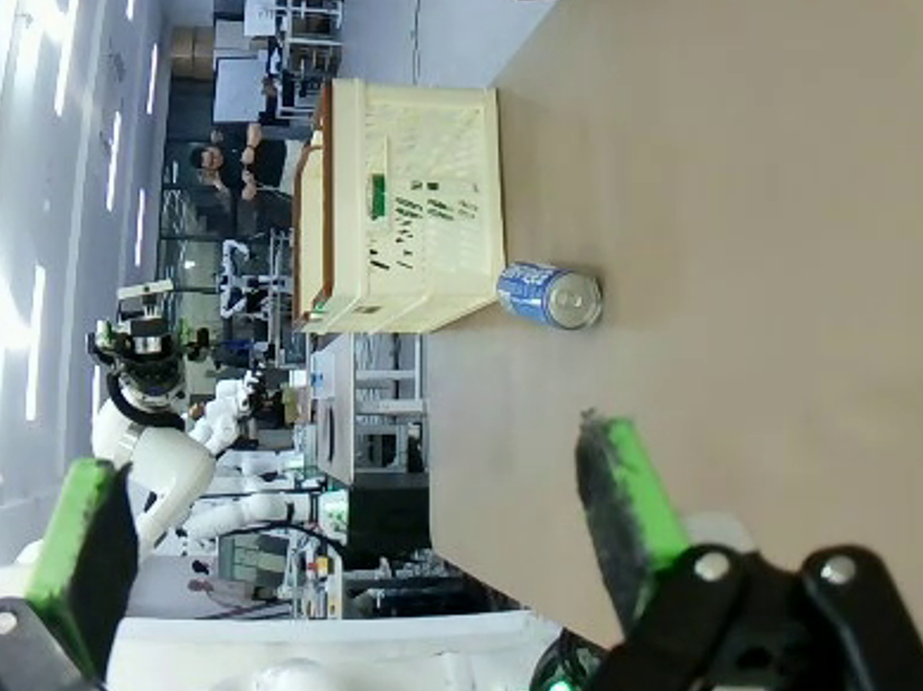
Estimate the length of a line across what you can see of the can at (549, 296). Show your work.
Physical size ≈ 4.5 cm
Endpoints: (543, 321), (557, 266)
Apparent size = sqrt((557 - 543)^2 + (321 - 266)^2) = 57 px
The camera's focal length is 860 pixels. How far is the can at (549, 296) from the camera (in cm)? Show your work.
Depth = focal length * physical size / apparent size = 860 * 4.5 / 57 = 67.9 cm
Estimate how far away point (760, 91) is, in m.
0.447
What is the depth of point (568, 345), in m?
0.726
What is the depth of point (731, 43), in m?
0.475
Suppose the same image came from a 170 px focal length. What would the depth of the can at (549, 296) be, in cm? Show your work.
Depth = focal length * physical size / apparent size = 170 * 4.5 / 57 = 13.4 cm
